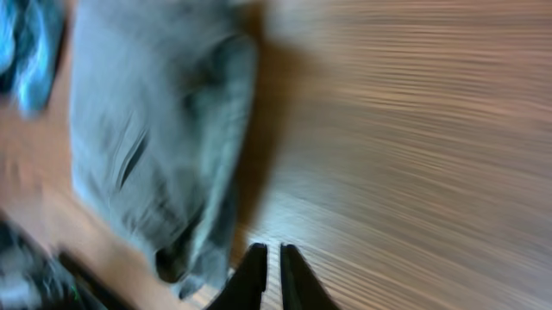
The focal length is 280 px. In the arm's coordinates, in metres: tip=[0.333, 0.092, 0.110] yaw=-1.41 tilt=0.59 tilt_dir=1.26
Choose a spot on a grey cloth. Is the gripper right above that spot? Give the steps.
Grey cloth: at (164, 52)
Where the gripper would land: (363, 178)
Error right in the image ~ -0.165 m
Error up in the image ~ 0.096 m
Image right, in the arm's axes = (cos(yaw), sin(yaw)) = (cos(-1.41), sin(-1.41)) = (0.160, -0.987)
Image up, in the arm's axes = (-sin(yaw), cos(yaw)) = (0.987, 0.160)
Move = error right * image right + error up * image up = -0.165 * (0.160, -0.987) + 0.096 * (0.987, 0.160) = (0.068, 0.178) m
New position = tip + move = (0.333, 0.092) + (0.068, 0.178) = (0.401, 0.270) m
Length of the move = sqrt(0.068**2 + 0.178**2) = 0.191 m
Lined up (within 0.02 m)? 0.191 >= 0.02, so no
